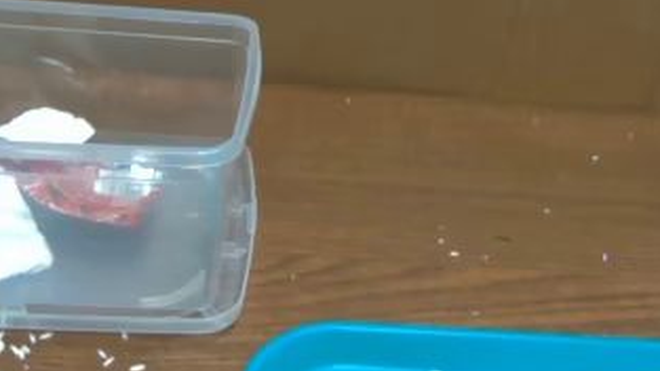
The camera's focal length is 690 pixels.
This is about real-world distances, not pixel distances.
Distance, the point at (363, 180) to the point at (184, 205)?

~0.203 metres.

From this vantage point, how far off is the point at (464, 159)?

~0.526 metres.

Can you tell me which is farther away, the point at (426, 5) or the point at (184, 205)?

The point at (426, 5).

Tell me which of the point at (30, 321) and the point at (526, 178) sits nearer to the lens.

The point at (30, 321).

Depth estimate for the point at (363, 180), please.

~0.483 metres.

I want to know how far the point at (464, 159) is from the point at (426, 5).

~0.146 metres.

